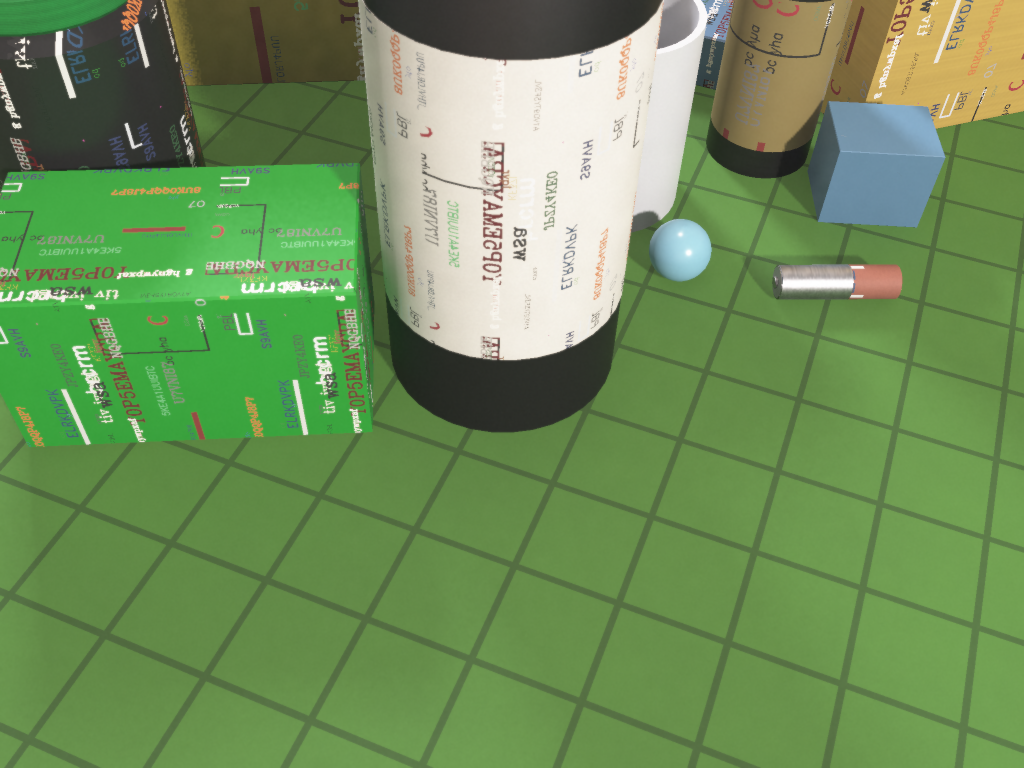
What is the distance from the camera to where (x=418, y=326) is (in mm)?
363

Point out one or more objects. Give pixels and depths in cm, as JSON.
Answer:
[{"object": "ball", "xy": [680, 250], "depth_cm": 42.7}, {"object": "battery", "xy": [837, 282], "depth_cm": 43.0}]

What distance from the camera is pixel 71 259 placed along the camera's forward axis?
0.34 m

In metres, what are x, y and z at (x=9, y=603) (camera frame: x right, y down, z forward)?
(-0.161, 0.071, 0.339)

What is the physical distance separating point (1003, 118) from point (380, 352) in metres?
0.34

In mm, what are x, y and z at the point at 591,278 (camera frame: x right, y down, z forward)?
(26, -34, 345)

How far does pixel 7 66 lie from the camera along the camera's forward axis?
34.5 centimetres

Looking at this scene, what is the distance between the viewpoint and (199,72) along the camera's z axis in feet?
1.72

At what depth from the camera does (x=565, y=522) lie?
36.5 centimetres

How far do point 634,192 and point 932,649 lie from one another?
17.5cm

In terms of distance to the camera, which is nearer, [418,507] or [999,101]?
[418,507]

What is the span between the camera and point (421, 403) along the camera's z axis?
396mm

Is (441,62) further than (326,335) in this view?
No

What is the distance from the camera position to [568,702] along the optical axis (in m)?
0.32

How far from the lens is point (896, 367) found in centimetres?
41.6

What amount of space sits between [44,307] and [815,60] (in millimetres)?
320

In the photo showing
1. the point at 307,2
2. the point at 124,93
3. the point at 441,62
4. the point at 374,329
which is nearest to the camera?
the point at 441,62

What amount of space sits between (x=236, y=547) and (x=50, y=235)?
0.394 ft
